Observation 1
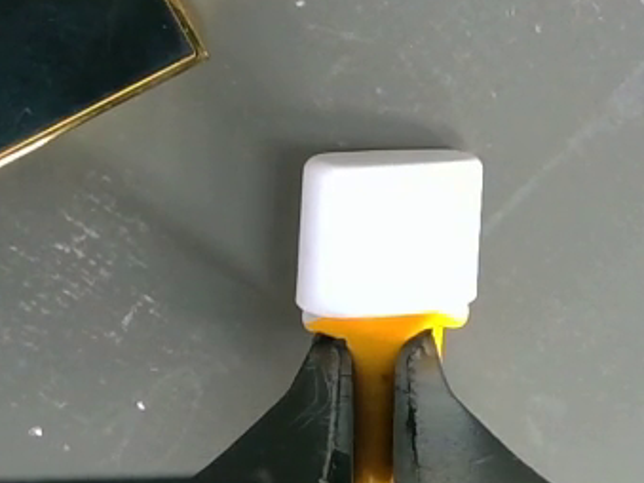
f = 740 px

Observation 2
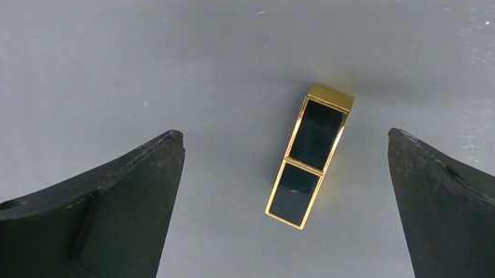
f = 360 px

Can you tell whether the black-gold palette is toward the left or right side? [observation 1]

Left

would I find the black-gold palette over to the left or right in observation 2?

Right

